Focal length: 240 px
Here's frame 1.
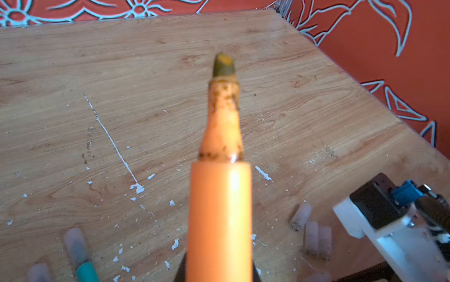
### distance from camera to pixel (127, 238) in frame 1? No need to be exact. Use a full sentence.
In camera coordinates, pixel (127, 238) in frame 1 has a depth of 10 inches.

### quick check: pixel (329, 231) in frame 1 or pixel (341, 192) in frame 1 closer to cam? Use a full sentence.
Of pixel (329, 231) in frame 1 and pixel (341, 192) in frame 1, the shallower in depth is pixel (329, 231) in frame 1.

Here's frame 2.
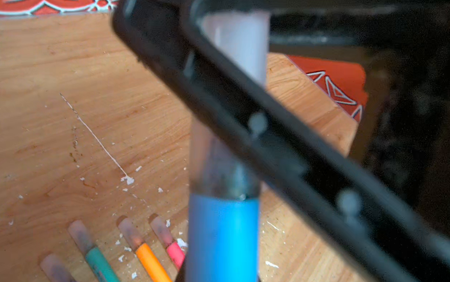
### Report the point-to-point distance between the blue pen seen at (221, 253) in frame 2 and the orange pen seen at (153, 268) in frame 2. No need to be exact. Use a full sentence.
Between the blue pen seen at (221, 253) in frame 2 and the orange pen seen at (153, 268) in frame 2, the distance is 10 inches.

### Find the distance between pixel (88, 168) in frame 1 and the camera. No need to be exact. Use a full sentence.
Pixel (88, 168) in frame 1 has a depth from the camera of 12 inches.

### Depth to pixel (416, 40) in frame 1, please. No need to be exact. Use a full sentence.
From where the picture was taken, pixel (416, 40) in frame 1 is about 21 inches away.

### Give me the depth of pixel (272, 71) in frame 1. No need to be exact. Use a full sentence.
From where the picture was taken, pixel (272, 71) in frame 1 is about 21 inches away.

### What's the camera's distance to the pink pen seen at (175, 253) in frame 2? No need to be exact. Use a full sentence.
The picture puts the pink pen seen at (175, 253) in frame 2 at a depth of 12 inches.

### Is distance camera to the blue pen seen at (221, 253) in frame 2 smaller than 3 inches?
yes

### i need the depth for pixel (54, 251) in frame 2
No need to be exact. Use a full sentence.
The range from the camera to pixel (54, 251) in frame 2 is 10 inches.

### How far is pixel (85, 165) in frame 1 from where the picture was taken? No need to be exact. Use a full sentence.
Seen from the camera, pixel (85, 165) in frame 1 lies at a depth of 12 inches.

